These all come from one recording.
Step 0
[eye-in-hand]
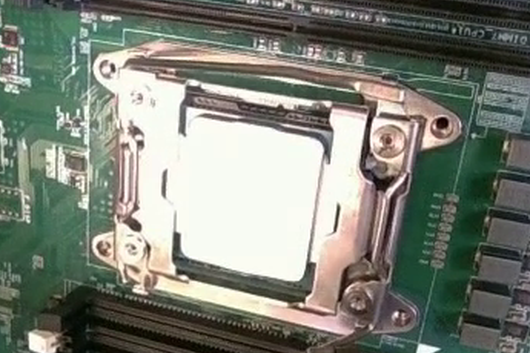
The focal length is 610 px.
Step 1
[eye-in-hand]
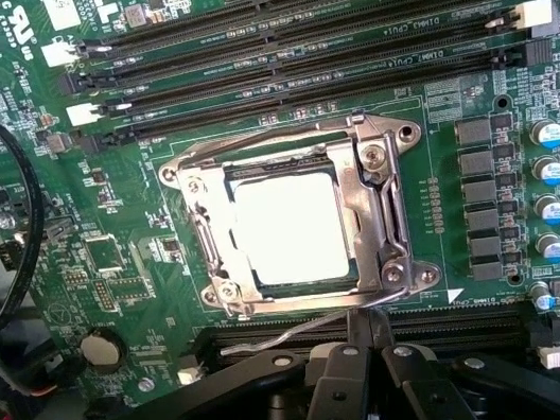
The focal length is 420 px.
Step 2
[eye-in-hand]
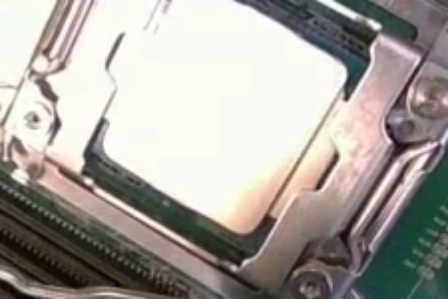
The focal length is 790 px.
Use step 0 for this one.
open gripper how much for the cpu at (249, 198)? 4.3cm
